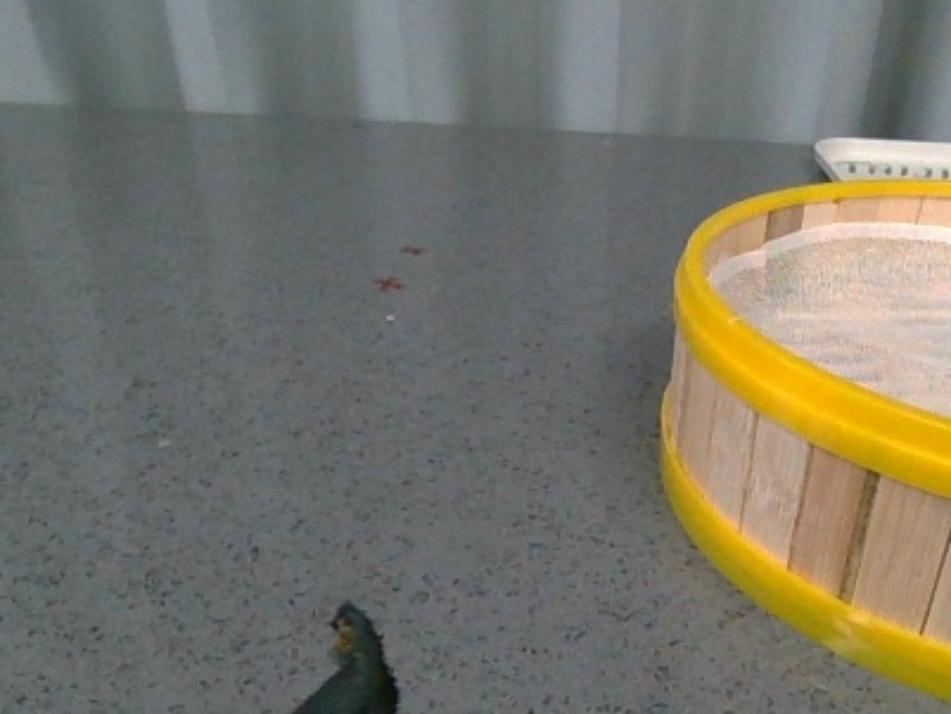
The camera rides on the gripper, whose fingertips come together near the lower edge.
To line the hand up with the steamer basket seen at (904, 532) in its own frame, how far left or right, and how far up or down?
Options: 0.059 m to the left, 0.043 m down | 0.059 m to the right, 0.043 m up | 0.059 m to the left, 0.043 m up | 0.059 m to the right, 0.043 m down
0.059 m to the right, 0.043 m down
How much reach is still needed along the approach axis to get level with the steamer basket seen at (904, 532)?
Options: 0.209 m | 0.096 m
0.096 m
